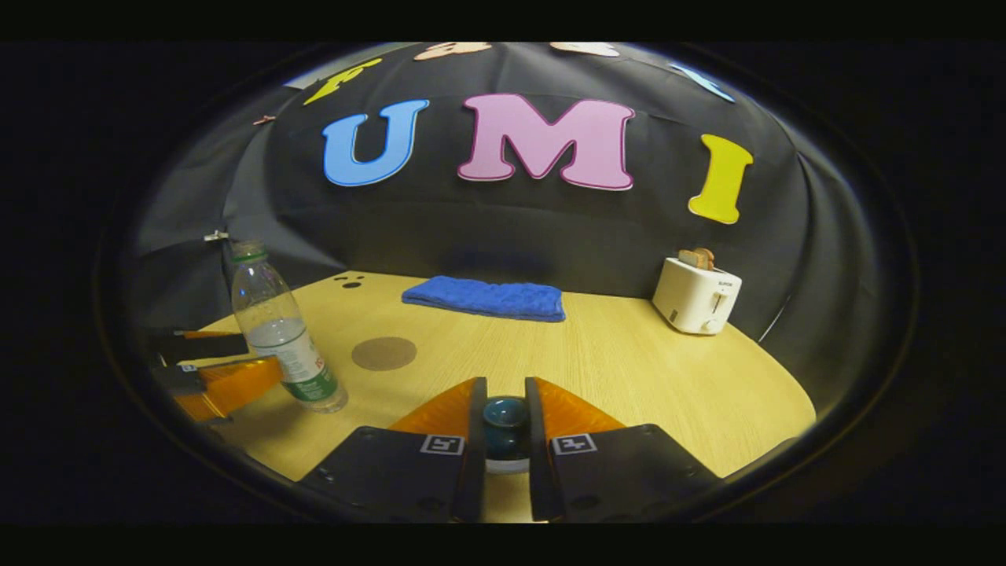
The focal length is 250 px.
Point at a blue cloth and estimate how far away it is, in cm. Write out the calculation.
Position in the image: (525, 301)
Endpoints: (408, 290), (561, 304)
Apparent size = √((561 − 408)² + (304 − 290)²) = 154 px
Real size ≈ 36.3 cm
Depth = focal length × real size ÷ apparent size = 250 × 36.3 ÷ 154 = 58.9 cm
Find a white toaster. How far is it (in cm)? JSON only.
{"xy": [696, 292], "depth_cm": 42.8}
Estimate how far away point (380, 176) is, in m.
0.555
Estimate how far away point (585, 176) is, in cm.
51.2
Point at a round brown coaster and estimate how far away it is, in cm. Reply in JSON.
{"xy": [382, 354], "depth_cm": 35.1}
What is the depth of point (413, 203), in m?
0.608
